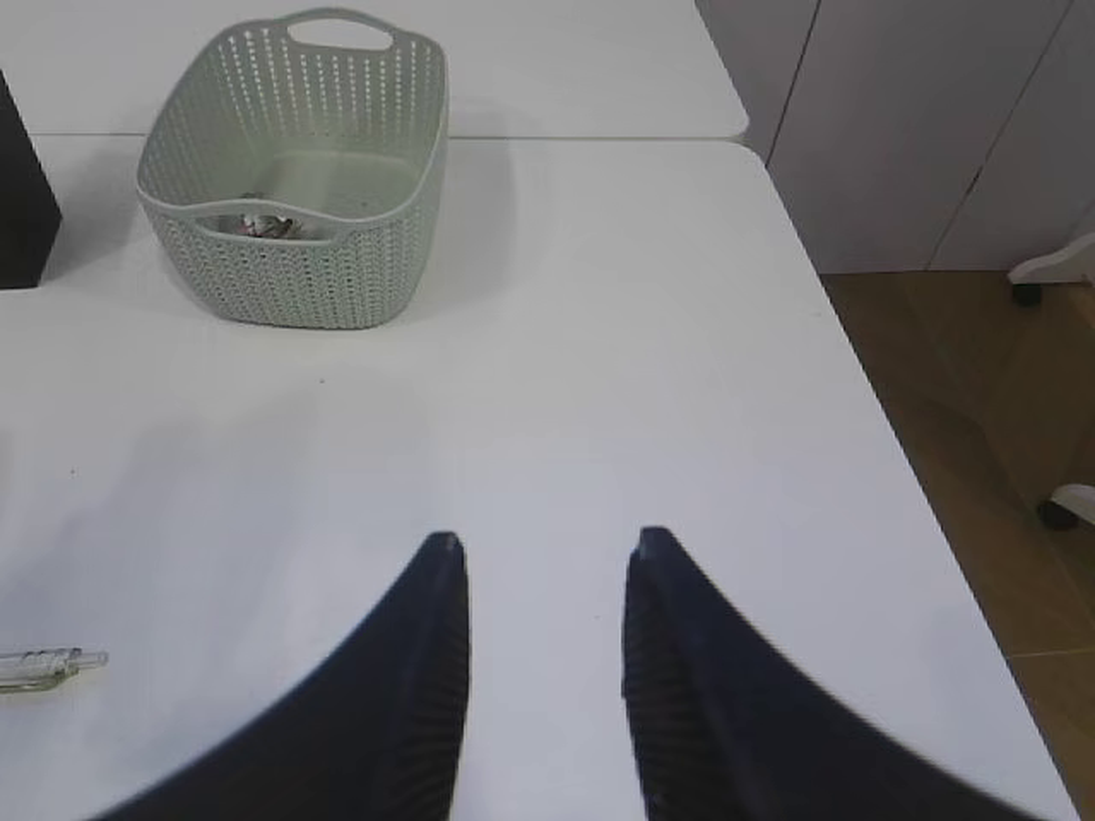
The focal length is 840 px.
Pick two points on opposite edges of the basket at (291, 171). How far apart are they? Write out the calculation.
Actual size ~ 15.8 cm
Opposite edges: (143, 148), (439, 181)
Size in pixels = sqrt((439 - 143)**2 + (181 - 148)**2) = 298 px
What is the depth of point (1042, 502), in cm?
132.9
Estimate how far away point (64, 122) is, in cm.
61.9
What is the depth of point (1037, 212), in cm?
159.7
